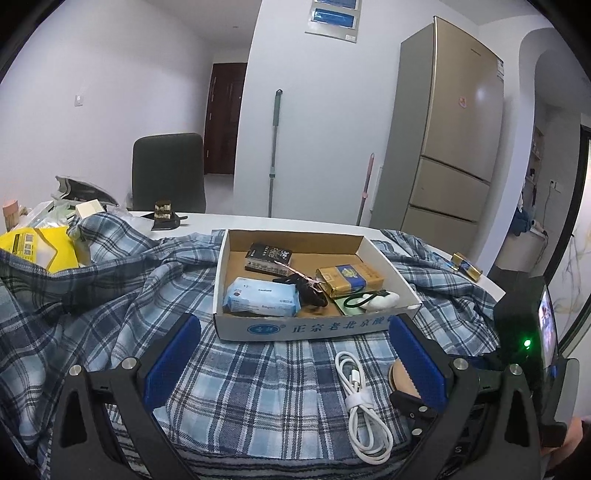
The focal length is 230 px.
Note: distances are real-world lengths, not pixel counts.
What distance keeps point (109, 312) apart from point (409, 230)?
46.69 inches

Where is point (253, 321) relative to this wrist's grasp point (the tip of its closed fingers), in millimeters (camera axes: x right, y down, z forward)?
(-38, 32, 70)

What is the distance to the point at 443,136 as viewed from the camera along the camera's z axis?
2.632 feet

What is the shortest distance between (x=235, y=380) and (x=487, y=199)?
1.645 m

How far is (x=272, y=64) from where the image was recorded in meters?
1.045

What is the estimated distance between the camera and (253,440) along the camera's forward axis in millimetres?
128

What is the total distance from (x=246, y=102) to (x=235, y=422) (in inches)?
58.59

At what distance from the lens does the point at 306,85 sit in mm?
1121

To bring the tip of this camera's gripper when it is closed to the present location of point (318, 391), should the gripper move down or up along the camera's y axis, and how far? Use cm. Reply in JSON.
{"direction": "down", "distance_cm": 9.7}

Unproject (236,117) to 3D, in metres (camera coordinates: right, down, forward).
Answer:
(-1.011, -2.269, 3.356)

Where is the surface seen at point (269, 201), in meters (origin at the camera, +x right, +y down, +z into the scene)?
(-0.168, -0.314, 1.480)

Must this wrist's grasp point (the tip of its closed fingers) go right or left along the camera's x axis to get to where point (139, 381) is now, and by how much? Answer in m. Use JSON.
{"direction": "left", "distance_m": 0.053}

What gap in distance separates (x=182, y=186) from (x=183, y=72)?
8.451 ft

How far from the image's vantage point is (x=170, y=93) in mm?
2050

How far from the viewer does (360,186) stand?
1437 millimetres

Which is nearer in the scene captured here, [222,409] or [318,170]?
[222,409]

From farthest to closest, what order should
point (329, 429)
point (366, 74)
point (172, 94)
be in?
1. point (172, 94)
2. point (366, 74)
3. point (329, 429)

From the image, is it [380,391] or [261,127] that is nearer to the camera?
[380,391]

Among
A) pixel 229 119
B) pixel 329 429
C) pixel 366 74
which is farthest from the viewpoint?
pixel 229 119

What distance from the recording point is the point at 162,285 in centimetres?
25.1

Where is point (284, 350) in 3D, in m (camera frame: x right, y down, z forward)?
(-0.011, 0.105, 0.218)

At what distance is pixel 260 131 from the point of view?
1.263 m

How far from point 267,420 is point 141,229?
361 mm

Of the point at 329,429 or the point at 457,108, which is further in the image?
the point at 457,108

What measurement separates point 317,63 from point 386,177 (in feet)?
2.800

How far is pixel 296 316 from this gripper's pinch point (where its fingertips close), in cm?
13.9

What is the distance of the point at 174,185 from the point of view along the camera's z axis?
0.954 m
